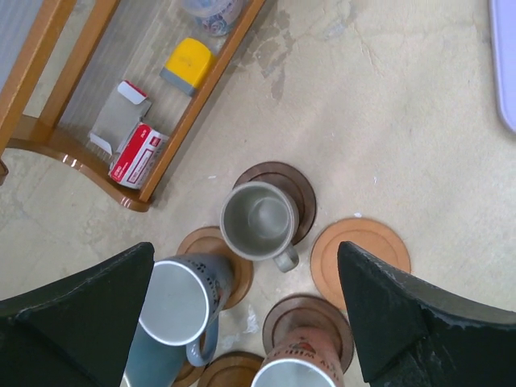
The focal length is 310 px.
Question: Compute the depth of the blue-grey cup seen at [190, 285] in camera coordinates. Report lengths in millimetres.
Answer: around 244 millimetres

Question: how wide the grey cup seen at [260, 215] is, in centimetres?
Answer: around 6.7 centimetres

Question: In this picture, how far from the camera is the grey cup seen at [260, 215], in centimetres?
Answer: around 31.9 centimetres

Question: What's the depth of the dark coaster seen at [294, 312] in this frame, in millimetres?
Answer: around 310 millimetres

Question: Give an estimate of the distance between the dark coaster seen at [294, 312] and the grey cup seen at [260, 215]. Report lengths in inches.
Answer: around 4.0 inches

